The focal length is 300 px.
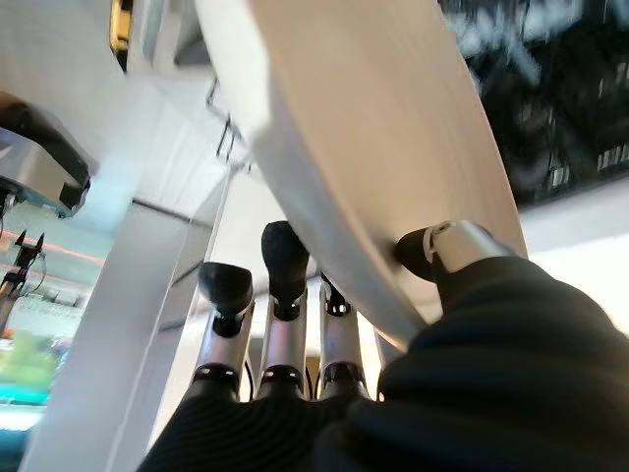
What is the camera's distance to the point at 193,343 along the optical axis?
3.626 feet

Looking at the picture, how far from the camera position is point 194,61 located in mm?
461

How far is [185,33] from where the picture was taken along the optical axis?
422 millimetres

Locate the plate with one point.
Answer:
[373,139]
